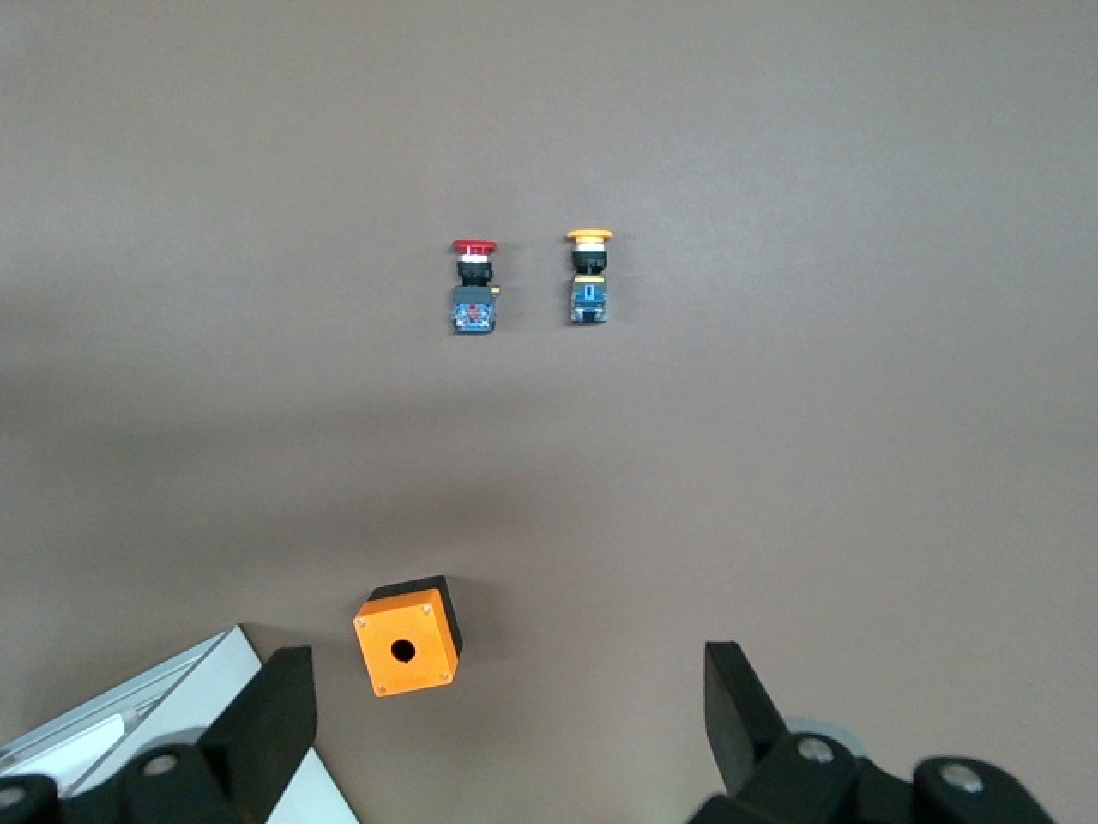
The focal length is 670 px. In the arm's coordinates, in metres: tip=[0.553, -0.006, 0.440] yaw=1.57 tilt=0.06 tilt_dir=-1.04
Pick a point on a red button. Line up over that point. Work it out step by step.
Red button: at (474, 284)
Going straight down, the gripper lands at: (563, 408)
Offset right in the image ≈ -0.074 m
Offset up in the image ≈ 0.111 m
Image right, in the arm's axes = (cos(yaw), sin(yaw)) = (cos(1.57), sin(1.57)) = (0.001, 1.000)
Image up, in the arm's axes = (-sin(yaw), cos(yaw)) = (-1.000, 0.001)
Move = offset right · image right + offset up · image up = -0.074 · (0.001, 1.000) + 0.111 · (-1.000, 0.001) = (-0.111, -0.074) m
Goal = tip + move = (0.553, -0.006) + (-0.111, -0.074) = (0.442, -0.080) m
Length of the move = √((-0.111)² + (-0.074)²) = 0.133 m
Lined up before moving (within 0.02 m)? 0.133 ≥ 0.02, so no
